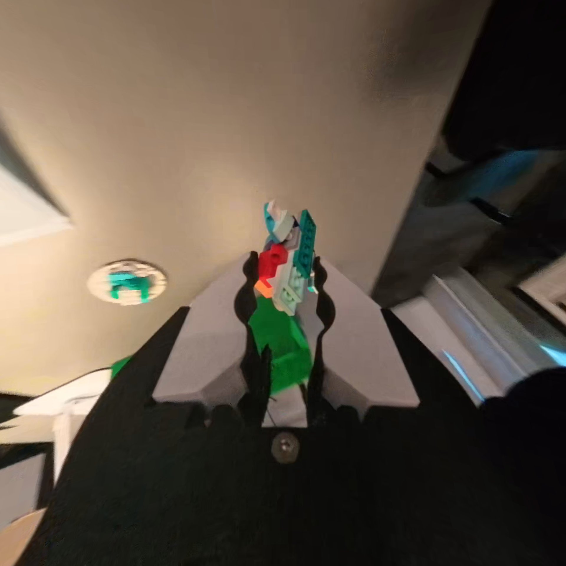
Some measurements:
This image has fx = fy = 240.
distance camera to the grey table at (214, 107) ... 15.6 cm
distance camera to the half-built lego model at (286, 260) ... 13.1 cm
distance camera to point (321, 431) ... 5.3 cm
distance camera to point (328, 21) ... 14.2 cm
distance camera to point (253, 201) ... 22.2 cm
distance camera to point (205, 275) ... 27.9 cm
